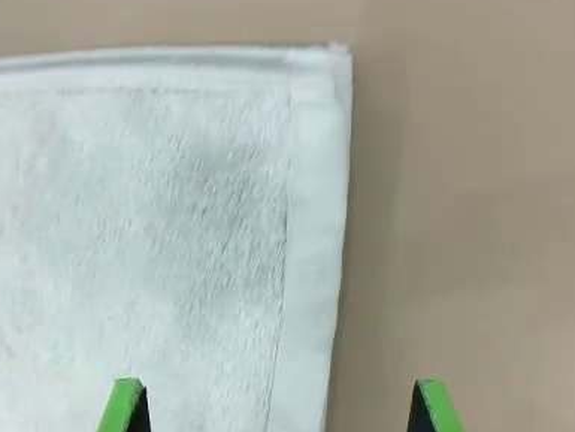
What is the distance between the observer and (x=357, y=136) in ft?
0.568

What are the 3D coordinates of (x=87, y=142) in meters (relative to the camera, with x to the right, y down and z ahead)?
(-0.068, -0.026, 0.177)

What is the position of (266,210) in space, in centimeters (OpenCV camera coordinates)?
(-0.7, -0.2, 17.7)

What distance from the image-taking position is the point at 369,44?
167 mm

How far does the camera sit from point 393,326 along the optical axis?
0.184m

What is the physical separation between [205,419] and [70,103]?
12.6 centimetres

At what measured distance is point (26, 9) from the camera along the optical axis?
170 millimetres

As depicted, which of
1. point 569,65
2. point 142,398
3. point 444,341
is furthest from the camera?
point 444,341

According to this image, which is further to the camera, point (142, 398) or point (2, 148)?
point (2, 148)

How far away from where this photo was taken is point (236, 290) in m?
0.184

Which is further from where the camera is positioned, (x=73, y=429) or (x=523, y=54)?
(x=73, y=429)

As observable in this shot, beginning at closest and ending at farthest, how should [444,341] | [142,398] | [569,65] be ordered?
[142,398]
[569,65]
[444,341]

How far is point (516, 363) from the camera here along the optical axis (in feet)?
0.605

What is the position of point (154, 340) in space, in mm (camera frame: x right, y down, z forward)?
(-48, 45, 189)

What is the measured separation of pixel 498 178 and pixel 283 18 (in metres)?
0.088

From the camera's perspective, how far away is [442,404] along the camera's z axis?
119 millimetres

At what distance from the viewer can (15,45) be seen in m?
0.172

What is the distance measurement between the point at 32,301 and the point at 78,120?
0.071m

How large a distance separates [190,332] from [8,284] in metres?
0.074

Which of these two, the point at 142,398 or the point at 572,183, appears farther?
the point at 572,183

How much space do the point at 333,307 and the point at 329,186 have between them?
0.042m

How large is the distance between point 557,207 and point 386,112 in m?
0.069

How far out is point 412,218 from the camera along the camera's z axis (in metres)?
0.177
